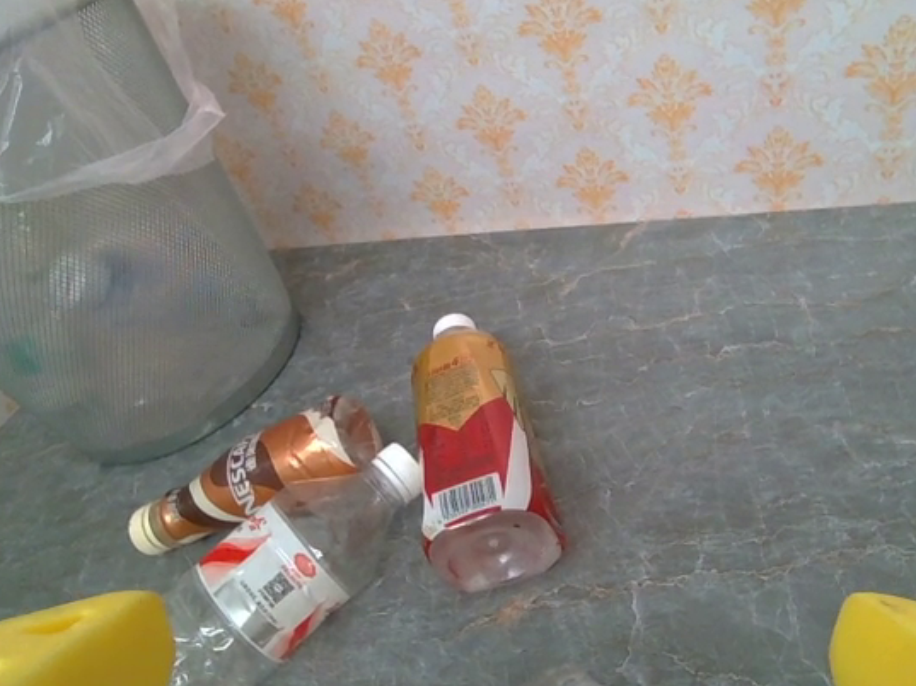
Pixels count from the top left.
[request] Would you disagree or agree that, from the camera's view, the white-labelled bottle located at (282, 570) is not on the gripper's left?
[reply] Disagree.
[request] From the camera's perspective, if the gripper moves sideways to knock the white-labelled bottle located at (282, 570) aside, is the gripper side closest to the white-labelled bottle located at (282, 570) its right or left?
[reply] Left.
